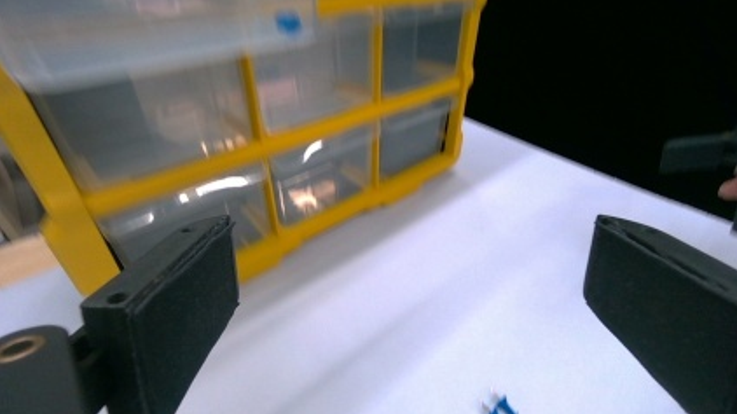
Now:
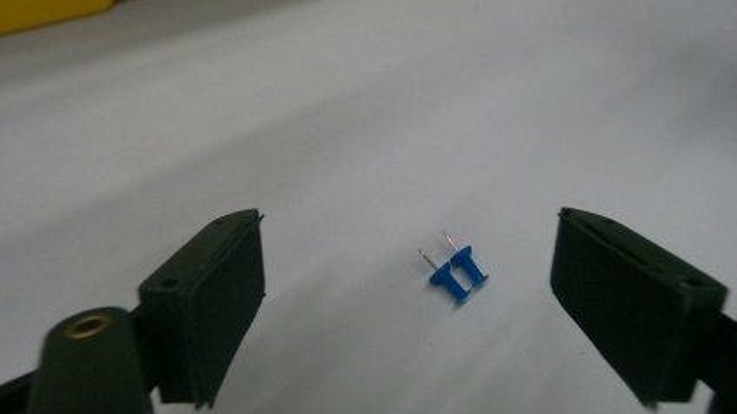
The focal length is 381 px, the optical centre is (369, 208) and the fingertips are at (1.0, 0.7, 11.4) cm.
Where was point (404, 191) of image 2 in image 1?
[464, 364]
